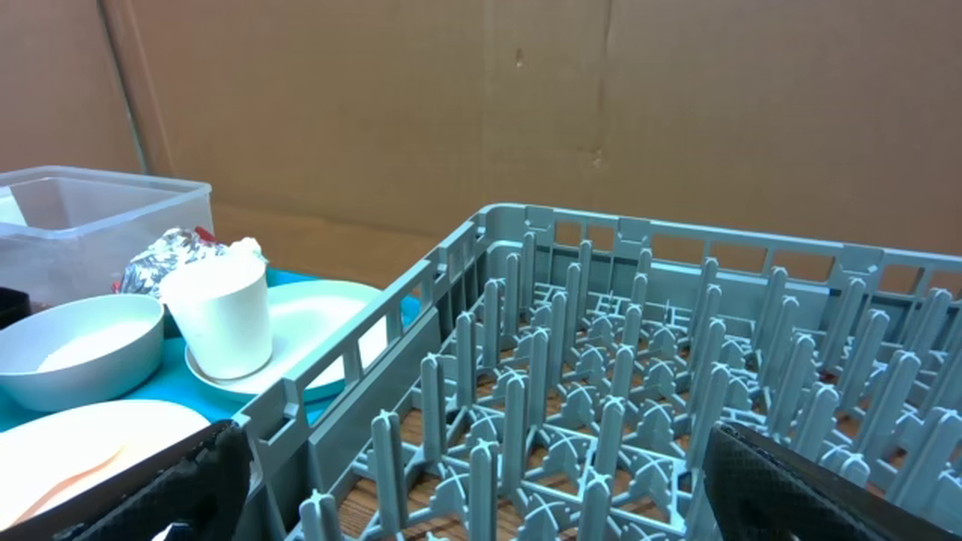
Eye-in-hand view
Panning which way, left or right, would be sensible if you want the small grey-white bowl seen at (x=117, y=355) centred in the shot?
=> left
If the gripper shifted slightly left, as seen from its camera, would its distance to the cup become larger or smaller?
=> smaller
Is a small rightward camera yaw a good way to centre the cup?
=> no
